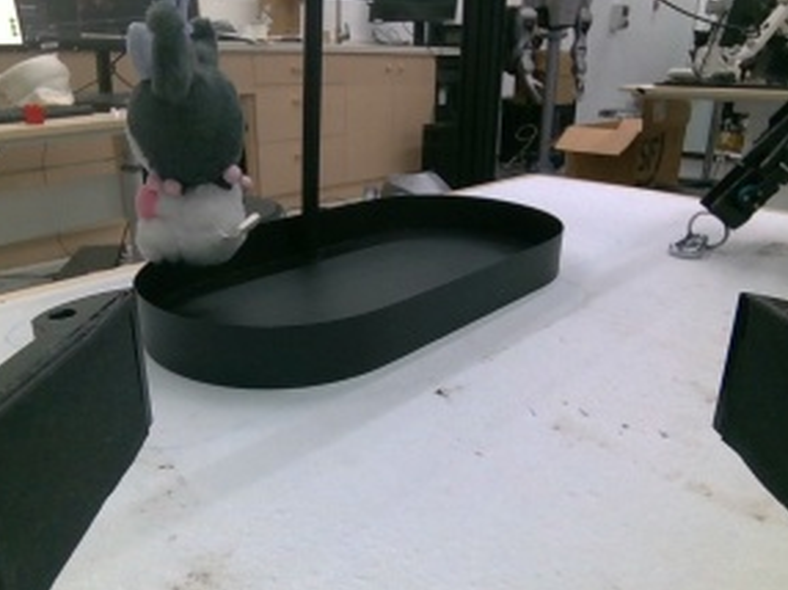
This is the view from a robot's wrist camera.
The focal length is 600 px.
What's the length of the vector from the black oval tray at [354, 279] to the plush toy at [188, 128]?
0.144 m
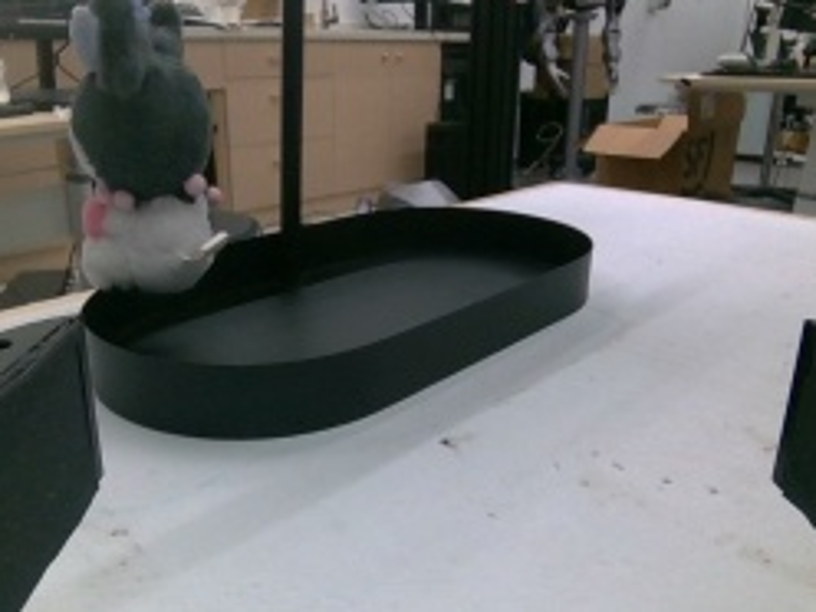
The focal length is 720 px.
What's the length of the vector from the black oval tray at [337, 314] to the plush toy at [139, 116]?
0.146 m
